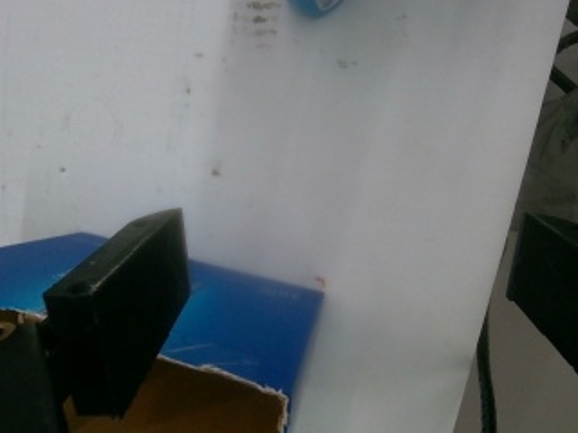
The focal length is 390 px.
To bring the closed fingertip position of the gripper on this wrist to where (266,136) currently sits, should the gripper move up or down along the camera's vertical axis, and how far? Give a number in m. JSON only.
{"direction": "up", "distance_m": 0.077}

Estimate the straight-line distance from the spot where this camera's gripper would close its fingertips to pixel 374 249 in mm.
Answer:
228

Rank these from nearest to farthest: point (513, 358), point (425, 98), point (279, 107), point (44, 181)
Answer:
point (425, 98) < point (279, 107) < point (44, 181) < point (513, 358)

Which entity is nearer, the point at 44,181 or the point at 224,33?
the point at 224,33

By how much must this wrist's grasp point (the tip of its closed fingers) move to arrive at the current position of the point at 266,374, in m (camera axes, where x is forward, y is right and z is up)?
(0.084, -0.027, -0.072)

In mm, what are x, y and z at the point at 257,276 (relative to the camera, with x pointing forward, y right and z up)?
(354, -28, -54)

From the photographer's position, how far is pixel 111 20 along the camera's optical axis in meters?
0.355

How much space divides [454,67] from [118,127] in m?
0.296

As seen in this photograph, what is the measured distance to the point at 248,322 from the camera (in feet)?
0.843

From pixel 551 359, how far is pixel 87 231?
100.3 cm

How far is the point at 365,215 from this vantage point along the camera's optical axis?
1.083 feet

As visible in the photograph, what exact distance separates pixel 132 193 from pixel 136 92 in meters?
0.091

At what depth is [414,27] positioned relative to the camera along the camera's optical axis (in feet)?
1.004

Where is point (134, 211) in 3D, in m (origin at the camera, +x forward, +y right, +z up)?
(0.373, -0.143, 0.004)

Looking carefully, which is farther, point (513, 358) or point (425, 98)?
point (513, 358)

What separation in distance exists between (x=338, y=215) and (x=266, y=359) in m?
0.156

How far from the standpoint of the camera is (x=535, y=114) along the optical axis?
0.296 metres

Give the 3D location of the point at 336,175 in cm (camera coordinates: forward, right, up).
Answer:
(33.1, 4.1, 3.4)

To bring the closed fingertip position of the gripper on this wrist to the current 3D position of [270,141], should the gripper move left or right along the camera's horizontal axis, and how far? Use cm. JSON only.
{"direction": "left", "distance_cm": 3.1}

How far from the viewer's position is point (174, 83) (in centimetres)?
35.1

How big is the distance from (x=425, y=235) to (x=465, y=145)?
80mm

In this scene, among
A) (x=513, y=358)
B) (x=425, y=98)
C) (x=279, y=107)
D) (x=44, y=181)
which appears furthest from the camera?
(x=513, y=358)

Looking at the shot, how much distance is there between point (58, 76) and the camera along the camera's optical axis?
1.220 ft

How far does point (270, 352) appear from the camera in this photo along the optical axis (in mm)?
221

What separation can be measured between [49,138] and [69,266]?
166mm

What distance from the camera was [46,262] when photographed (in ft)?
0.928

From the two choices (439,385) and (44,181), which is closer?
(439,385)
